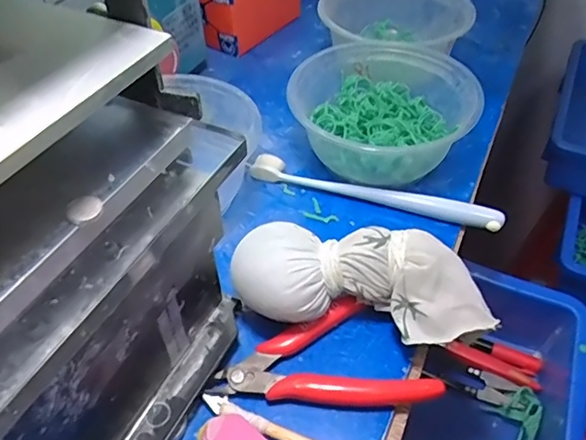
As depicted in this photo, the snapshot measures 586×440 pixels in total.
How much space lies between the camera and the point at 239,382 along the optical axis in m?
0.28

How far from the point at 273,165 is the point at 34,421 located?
252 mm

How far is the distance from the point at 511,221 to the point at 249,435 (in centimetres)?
78.1

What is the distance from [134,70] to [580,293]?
60.5 cm

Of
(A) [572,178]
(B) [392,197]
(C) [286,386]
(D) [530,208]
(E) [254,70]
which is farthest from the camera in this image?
(D) [530,208]

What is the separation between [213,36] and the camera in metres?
0.52

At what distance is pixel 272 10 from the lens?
525mm

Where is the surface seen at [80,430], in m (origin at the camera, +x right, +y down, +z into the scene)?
(-0.088, 0.087, 0.214)

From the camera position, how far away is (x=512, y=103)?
800 mm

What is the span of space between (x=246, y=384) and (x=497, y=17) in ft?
1.63

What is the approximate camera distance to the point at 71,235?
17.0 cm

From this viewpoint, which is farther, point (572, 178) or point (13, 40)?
point (572, 178)

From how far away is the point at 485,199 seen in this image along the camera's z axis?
35.76 inches

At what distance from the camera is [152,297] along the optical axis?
225 millimetres

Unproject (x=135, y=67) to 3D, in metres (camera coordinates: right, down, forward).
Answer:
(-0.052, -0.050, 0.171)

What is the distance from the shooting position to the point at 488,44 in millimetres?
526

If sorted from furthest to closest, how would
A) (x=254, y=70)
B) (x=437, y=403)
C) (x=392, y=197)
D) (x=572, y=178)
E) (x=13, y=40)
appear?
(x=572, y=178), (x=254, y=70), (x=437, y=403), (x=392, y=197), (x=13, y=40)

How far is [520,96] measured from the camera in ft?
2.58

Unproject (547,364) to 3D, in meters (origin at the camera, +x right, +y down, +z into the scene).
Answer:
(0.210, 0.119, 0.427)

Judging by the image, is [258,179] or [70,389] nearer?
[70,389]

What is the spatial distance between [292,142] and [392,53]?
0.348 feet

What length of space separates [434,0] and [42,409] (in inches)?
18.44
